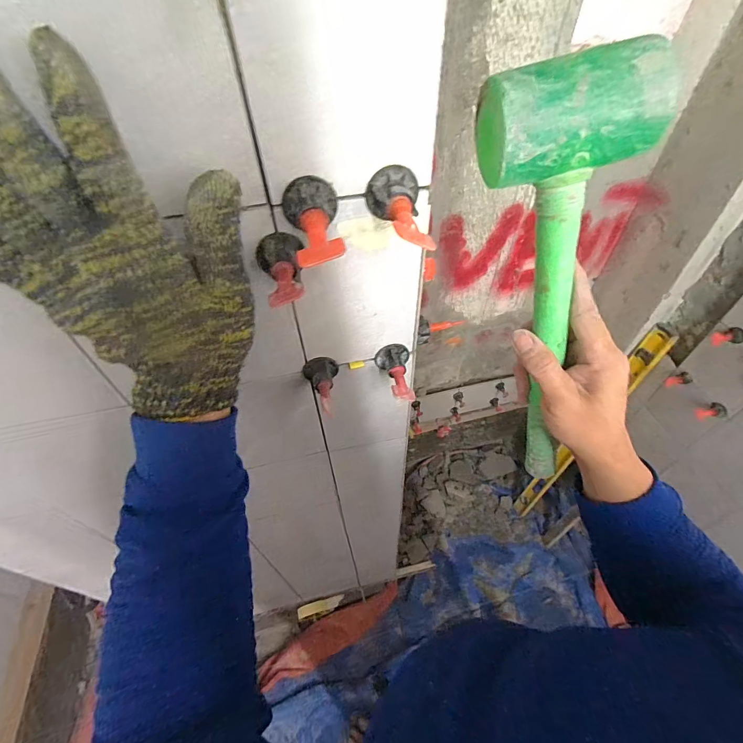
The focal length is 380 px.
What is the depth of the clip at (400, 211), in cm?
21.5
